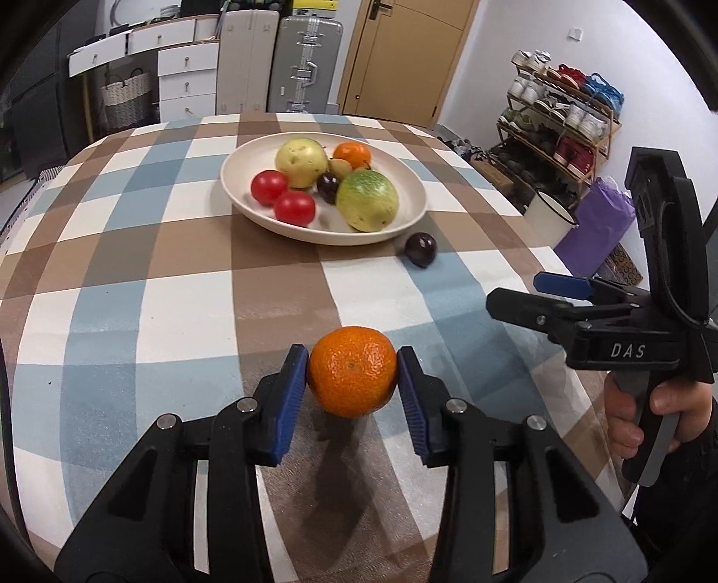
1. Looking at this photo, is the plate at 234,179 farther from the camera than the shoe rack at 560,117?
No
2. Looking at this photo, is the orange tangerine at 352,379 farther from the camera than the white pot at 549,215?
No
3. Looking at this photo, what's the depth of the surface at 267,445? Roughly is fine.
6 cm
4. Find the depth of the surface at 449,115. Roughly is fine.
205 cm
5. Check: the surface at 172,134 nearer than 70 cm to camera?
Yes
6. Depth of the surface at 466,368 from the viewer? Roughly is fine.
17 cm
